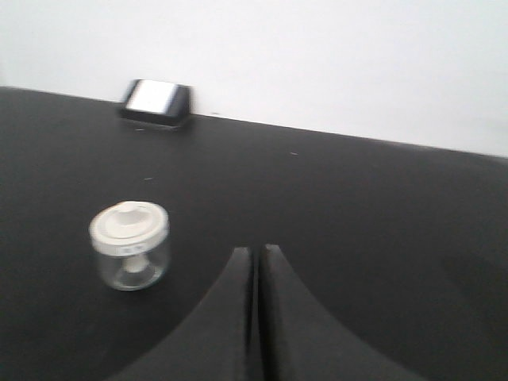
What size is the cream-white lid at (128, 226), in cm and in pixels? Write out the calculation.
True size ~ 6.2 cm
Endpoints: (123, 201), (135, 254)
Size in pixels = sqrt((135 - 123)**2 + (254 - 201)**2) = 54 px
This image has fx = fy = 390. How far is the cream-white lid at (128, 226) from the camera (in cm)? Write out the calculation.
Depth = focal length * true size / size in pixels = 390 * 6.2 / 54 = 44.8 cm
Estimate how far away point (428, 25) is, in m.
0.711
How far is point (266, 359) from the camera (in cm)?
8.4
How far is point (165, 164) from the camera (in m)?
0.732
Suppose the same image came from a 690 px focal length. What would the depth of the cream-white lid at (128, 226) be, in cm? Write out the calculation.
Depth = focal length * true size / size in pixels = 690 * 6.2 / 54 = 79.2 cm
